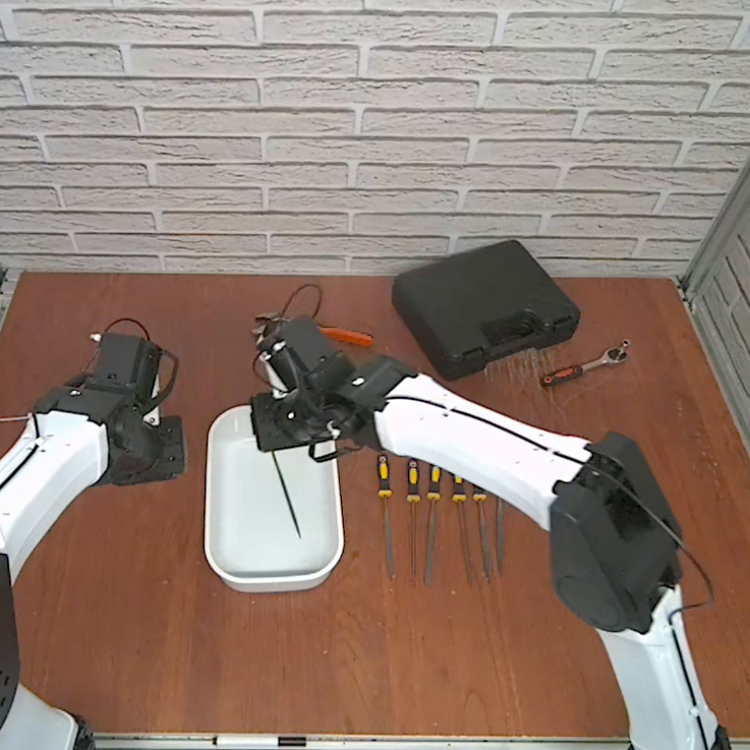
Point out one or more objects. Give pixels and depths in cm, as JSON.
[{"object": "yellow black file seven", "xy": [384, 468], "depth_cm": 99.3}, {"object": "yellow black file six", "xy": [413, 485], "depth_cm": 98.3}, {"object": "black plastic tool case", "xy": [468, 310], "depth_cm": 112.7}, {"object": "red handled ratchet wrench", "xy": [565, 375], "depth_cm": 109.8}]
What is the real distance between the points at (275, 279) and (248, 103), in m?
0.307
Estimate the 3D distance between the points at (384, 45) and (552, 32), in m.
0.215
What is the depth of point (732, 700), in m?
0.828
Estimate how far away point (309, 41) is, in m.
0.956
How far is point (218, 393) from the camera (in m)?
1.086
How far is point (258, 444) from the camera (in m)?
0.811
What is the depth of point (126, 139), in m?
1.070
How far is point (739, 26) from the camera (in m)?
0.940
